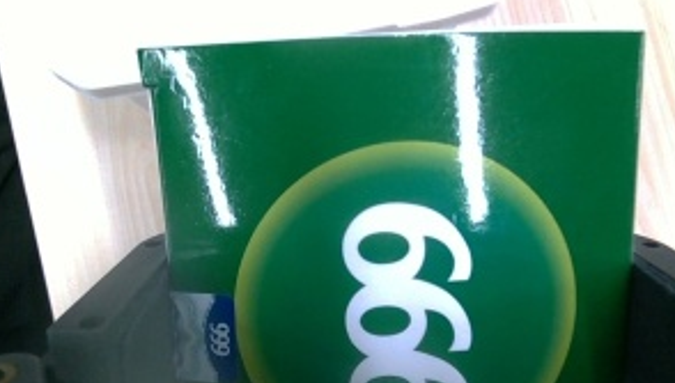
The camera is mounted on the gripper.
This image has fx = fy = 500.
depth of the surface at (74, 370) (cm):
6.5
line length the surface at (157, 60) to the surface at (439, 221) (cm):
4.9
the surface at (157, 60) depth (cm):
7.8
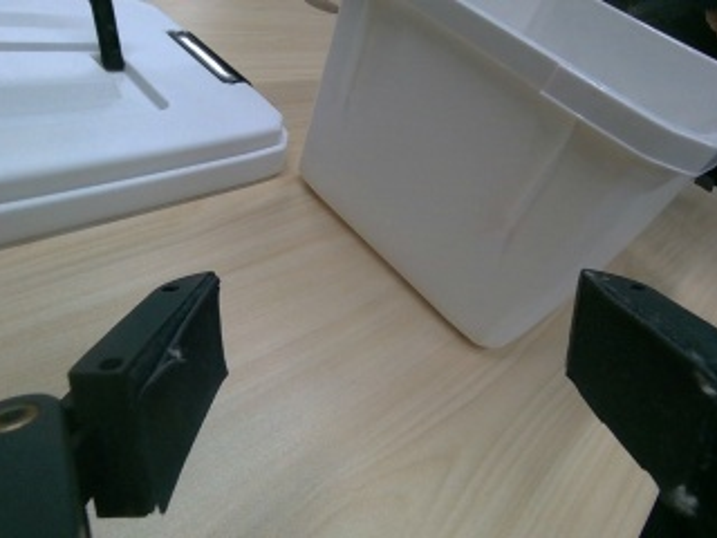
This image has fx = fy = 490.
depth of the surface at (554, 164) (cm):
18.1
line length the surface at (635, 494) to the surface at (563, 373) (cm):
6.3
the surface at (90, 449) depth (cm):
6.3
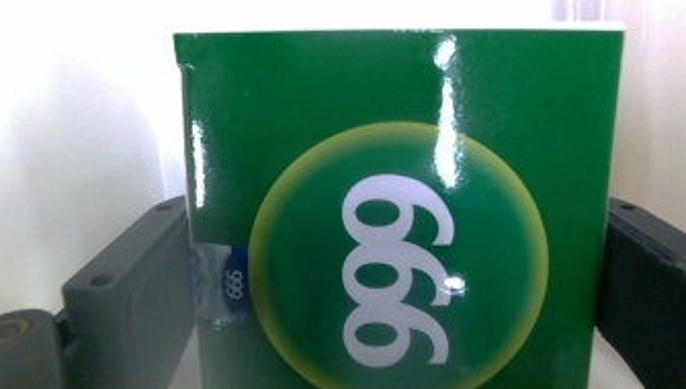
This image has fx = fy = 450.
depth of the surface at (220, 41) (cm):
7.2
line length the surface at (541, 152) to the surface at (113, 232) (cm):
15.8
the surface at (603, 160) depth (cm):
7.3
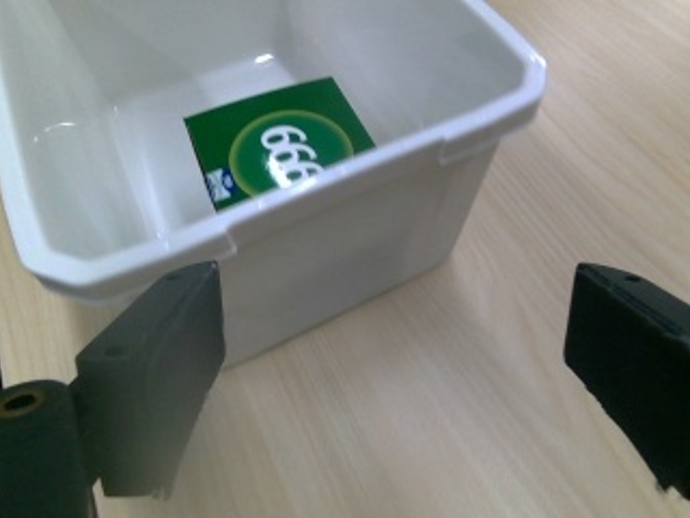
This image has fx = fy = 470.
depth of the surface at (330, 419) (cm):
22.7
line length the surface at (50, 119) to the surface at (337, 294) (cm):
14.5
the surface at (380, 193) depth (cm):
16.4
